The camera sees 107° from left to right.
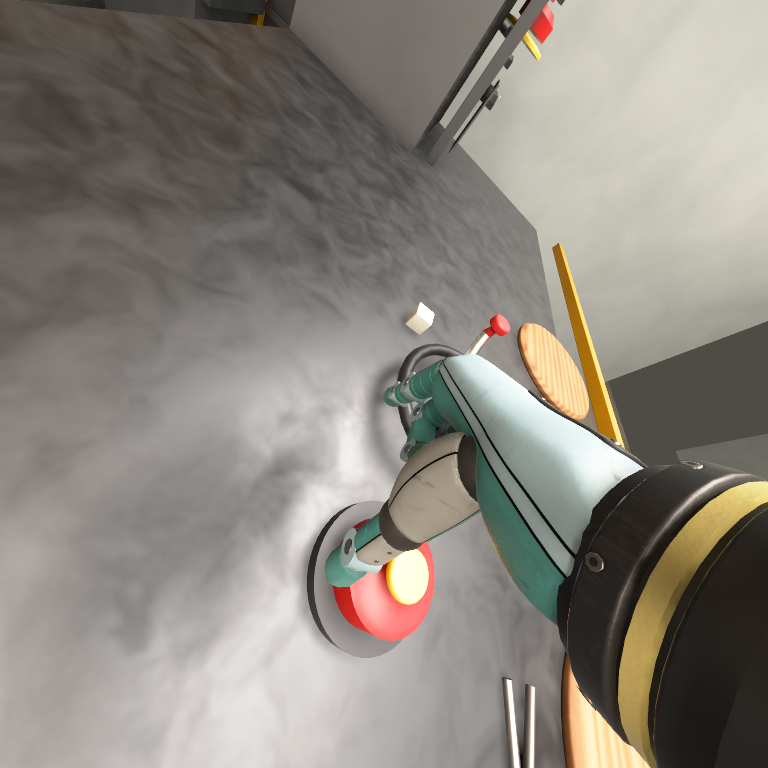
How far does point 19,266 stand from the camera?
20.4cm

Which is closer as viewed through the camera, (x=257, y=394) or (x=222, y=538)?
(x=222, y=538)

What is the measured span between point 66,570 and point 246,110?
59.9 cm

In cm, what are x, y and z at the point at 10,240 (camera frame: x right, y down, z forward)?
(-27.5, -10.5, 20.8)

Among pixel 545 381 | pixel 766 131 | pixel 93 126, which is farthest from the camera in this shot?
pixel 766 131

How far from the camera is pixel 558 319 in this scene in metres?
2.550

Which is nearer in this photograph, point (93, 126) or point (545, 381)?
point (93, 126)

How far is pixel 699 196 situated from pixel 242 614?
286.3cm

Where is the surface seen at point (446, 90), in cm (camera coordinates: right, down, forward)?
(15.0, -70.5, 67.8)

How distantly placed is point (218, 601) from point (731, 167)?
2.881m

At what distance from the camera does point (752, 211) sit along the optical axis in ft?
5.639

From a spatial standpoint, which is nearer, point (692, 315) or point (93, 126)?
point (93, 126)

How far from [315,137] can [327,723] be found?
0.769 m

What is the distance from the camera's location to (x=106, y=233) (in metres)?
0.247

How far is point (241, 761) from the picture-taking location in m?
0.166

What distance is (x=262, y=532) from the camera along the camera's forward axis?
0.219 meters

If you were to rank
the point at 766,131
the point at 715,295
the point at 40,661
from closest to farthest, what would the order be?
the point at 40,661
the point at 766,131
the point at 715,295

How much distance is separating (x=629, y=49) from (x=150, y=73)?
2250mm

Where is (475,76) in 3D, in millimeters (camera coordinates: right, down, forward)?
(522, -1753, 1610)

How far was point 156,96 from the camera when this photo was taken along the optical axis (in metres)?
0.346

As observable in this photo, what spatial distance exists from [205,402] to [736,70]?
2676 millimetres

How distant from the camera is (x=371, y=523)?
0.128 m

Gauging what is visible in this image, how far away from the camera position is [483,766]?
9.33 inches
